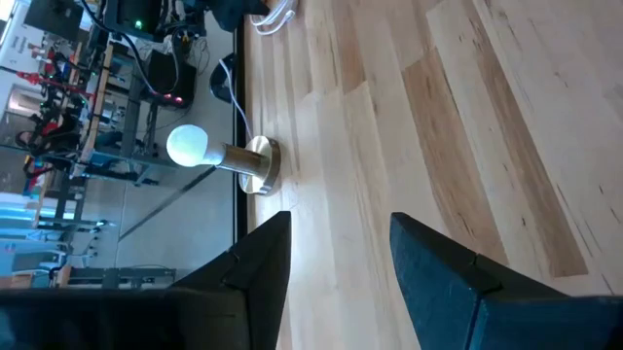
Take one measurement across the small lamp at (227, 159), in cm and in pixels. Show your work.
Physical span ≈ 15.8 cm
Edges: (167, 150), (279, 168)
Span in pixels = √((279 - 167)² + (168 - 150)²) = 113 px
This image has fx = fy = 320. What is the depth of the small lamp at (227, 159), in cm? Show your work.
Distance from the camera = focal length · physical span / span in pixels = 320 · 15.8 / 113 = 44.7 cm
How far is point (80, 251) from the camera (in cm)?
416.9
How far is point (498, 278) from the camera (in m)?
0.063
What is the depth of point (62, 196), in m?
4.023
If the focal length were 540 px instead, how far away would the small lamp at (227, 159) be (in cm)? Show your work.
Distance from the camera = focal length · physical span / span in pixels = 540 · 15.8 / 113 = 75.5 cm
